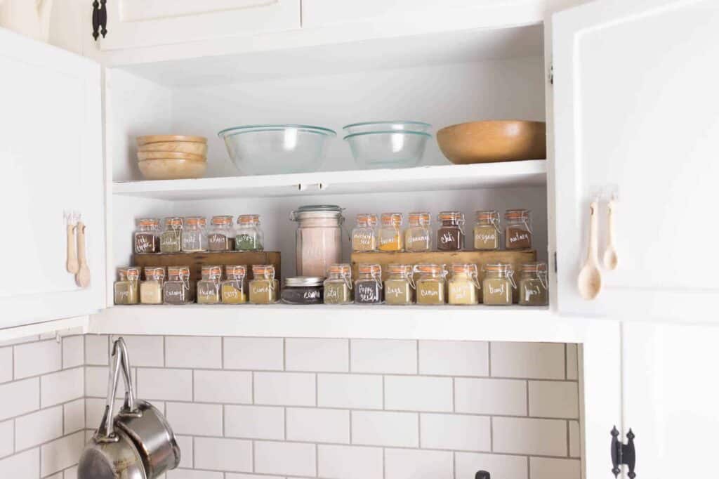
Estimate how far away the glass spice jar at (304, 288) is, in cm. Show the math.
Edge pixels: (280, 291), (323, 290)
True span ≈ 10.0 cm
Span in pixels = √((323 − 280)² + (291 − 290)²) = 43 px
Focal length ≈ 650 px
Depth = focal length × true span / span in pixels = 650 × 10.0 / 43 = 151.2 cm
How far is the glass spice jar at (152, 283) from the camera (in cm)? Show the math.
Edge pixels: (153, 266), (150, 304)
True span ≈ 9.4 cm
Span in pixels = √((153 − 150)² + (304 − 266)²) = 38 px
Depth = focal length × true span / span in pixels = 650 × 9.4 / 38 = 160.8 cm
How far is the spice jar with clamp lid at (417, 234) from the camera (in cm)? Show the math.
Edge pixels: (417, 212), (417, 251)
True span ≈ 9.3 cm
Span in pixels = 251 − 212 = 39 px
Depth = focal length × true span / span in pixels = 650 × 9.3 / 39 = 155.0 cm
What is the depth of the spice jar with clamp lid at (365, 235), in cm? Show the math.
Edge pixels: (363, 213), (363, 252)
True span ≈ 9.1 cm
Span in pixels = 252 − 213 = 39 px
Depth = focal length × true span / span in pixels = 650 × 9.1 / 39 = 151.7 cm
